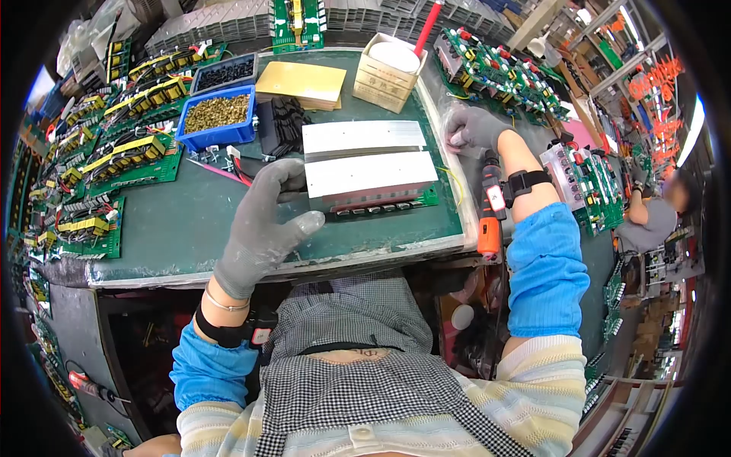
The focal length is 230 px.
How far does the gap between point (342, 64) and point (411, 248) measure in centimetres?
42.4

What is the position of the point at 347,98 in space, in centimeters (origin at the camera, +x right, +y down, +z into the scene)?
(-3.3, -25.9, 42.7)

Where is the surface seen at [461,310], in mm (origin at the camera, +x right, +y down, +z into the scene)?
(355, 310, 754)

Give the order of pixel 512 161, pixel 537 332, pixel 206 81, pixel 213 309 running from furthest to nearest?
pixel 206 81
pixel 512 161
pixel 213 309
pixel 537 332

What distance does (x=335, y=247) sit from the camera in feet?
1.128

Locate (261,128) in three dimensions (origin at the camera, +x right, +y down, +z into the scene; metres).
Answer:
(-0.180, -0.172, 0.361)

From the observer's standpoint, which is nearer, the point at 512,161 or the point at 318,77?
the point at 512,161

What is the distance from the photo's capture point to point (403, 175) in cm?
29.3

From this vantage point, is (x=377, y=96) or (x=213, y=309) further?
(x=377, y=96)

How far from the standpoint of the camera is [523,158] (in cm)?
27.4

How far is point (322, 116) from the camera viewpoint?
0.399m

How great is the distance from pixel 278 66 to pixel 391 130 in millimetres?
285

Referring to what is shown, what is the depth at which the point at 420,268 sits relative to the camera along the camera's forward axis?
831 millimetres

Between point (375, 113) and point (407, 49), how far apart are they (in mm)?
152

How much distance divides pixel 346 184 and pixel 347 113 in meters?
0.215

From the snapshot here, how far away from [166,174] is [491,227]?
1.936ft

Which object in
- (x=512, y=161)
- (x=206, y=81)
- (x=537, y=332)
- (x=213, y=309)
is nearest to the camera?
(x=537, y=332)

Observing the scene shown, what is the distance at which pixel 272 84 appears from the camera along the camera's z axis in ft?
1.180

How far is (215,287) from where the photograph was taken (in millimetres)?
227

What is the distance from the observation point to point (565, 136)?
0.409 meters

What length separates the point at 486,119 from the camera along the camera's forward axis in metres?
0.323

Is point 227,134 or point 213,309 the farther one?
point 227,134

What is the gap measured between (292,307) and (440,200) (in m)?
0.369
